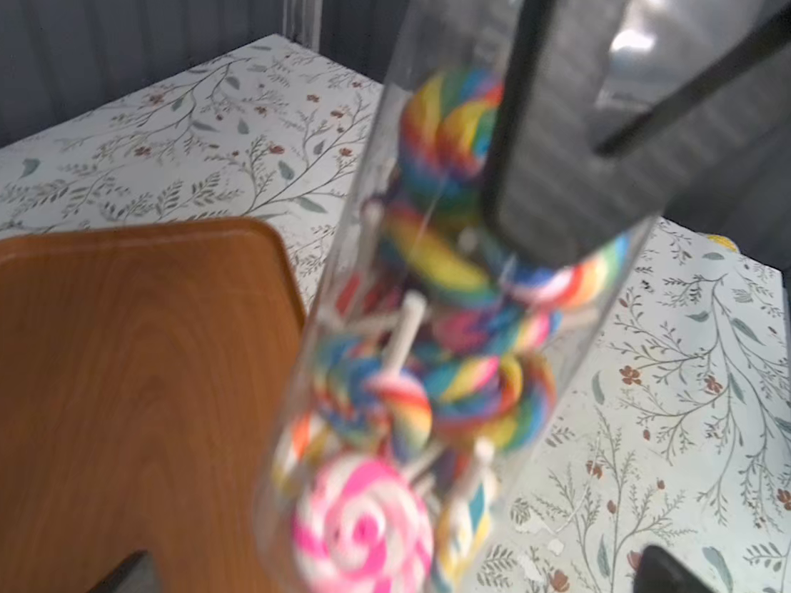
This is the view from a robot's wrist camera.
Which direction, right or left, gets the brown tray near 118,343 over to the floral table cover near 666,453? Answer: right
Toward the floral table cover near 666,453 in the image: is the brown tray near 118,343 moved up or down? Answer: down
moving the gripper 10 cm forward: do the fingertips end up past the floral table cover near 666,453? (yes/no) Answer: no
